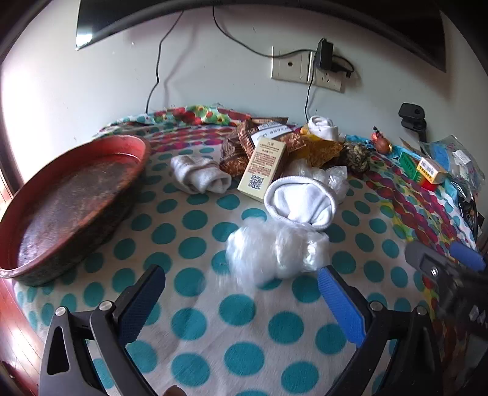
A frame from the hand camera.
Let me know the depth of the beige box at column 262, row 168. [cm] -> Roughly 17.9 cm.
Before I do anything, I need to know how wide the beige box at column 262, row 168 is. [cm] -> 3.2 cm wide.
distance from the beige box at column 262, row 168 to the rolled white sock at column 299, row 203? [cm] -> About 5.6 cm apart.
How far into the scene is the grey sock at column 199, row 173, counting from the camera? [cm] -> It's 19.2 cm away.
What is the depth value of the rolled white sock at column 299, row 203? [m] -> Approximately 0.145 m.
